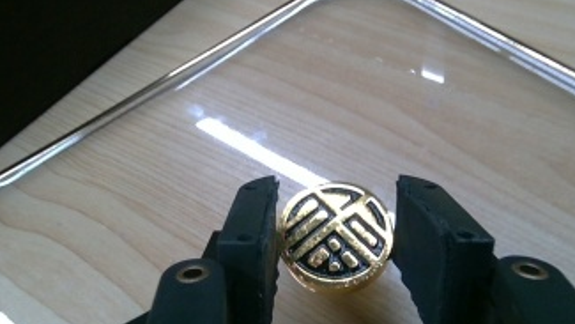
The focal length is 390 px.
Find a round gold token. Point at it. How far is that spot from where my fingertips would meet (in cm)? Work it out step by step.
Where the fingertips would meet: at (334, 201), depth ~ 11.2 cm
Round gold token: at (337, 232), depth ~ 9.2 cm
Ahead = object depth - fingertip depth = 9.2 - 11.2 = -2.0 cm
Right of the fingertips ~ -0.1 cm
Down from the fingertips ~ 0.6 cm
Distance = sqrt(ahead**2 + right**2 + down**2) = sqrt((-2.0)**2 + (-0.1)**2 + 0.6**2) = 2.1 cm
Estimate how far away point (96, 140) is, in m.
0.177
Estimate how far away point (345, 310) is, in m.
0.125
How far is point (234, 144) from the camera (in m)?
0.167
